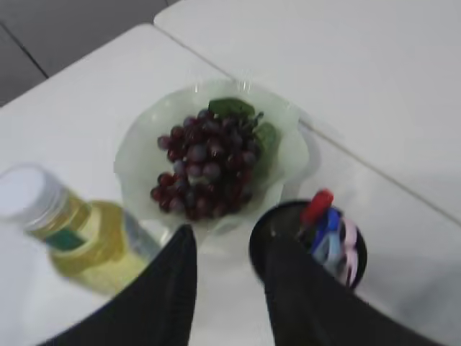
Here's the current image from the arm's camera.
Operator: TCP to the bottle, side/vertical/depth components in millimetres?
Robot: Left 91mm, down 91mm, forward 109mm.
